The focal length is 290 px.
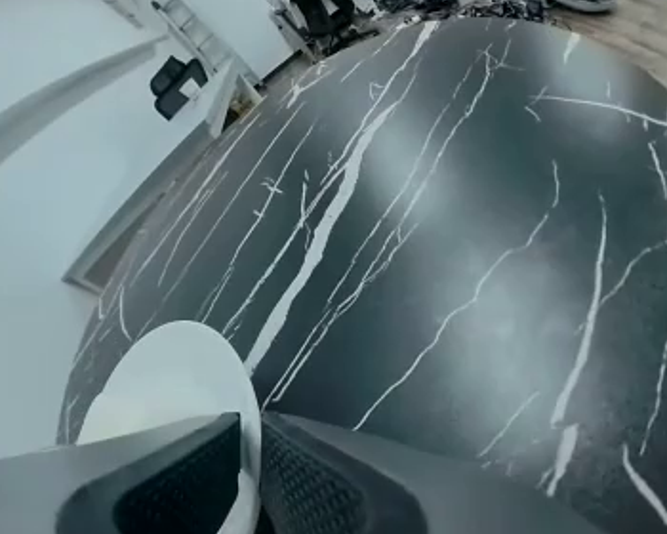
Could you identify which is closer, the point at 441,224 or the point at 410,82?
the point at 441,224

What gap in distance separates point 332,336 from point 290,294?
0.05 meters

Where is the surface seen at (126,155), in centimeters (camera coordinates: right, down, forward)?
(-136.4, -78.2, 154.7)

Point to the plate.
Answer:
(180,374)

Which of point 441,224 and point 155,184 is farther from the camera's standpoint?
point 155,184

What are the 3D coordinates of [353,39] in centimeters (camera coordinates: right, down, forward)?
(31.6, -224.8, 250.1)

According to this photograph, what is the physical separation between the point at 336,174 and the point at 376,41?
0.966ft

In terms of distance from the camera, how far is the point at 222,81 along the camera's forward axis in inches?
36.56

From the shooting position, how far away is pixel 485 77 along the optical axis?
0.21 meters

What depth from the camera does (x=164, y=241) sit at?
1.315ft

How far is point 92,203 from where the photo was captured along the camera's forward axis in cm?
117.9

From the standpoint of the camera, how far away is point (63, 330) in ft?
2.71

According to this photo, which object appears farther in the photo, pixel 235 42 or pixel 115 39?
pixel 235 42

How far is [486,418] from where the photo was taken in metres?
0.11

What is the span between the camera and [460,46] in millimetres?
253

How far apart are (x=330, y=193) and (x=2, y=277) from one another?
51.54 inches

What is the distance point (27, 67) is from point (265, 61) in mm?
3210

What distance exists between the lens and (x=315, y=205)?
0.24m
